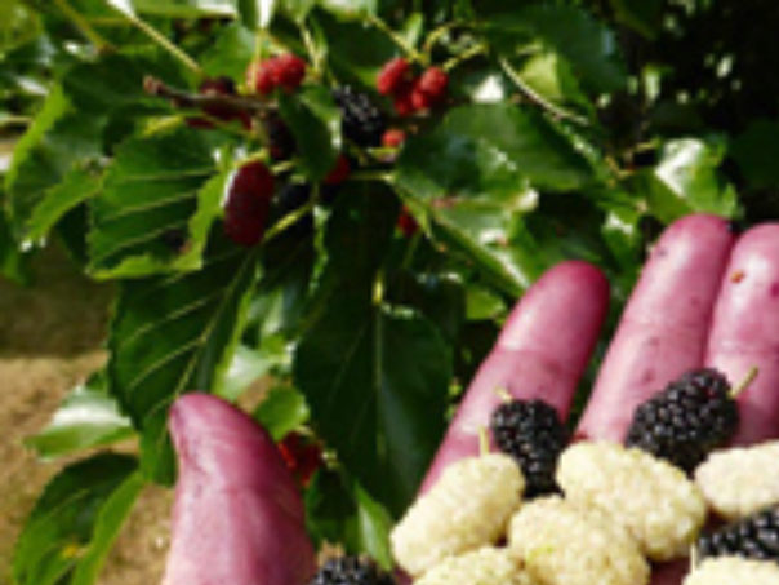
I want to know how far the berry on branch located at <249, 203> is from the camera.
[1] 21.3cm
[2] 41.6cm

[2]

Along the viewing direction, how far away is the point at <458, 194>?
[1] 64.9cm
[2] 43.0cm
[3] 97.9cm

[2]

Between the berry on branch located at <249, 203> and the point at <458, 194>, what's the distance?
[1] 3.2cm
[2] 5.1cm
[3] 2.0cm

[2]

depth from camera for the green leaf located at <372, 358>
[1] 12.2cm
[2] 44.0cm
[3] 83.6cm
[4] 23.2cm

[2]

